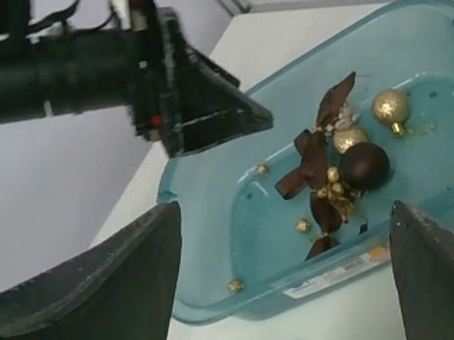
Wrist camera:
Cutting the print down the middle and keeping only the left piece, would you still have most of the gold bauble near (345, 139)? Answer: No
Relative to the dark bauble near (363, 163), is the camera's pointing error a rightward one? Answer: No
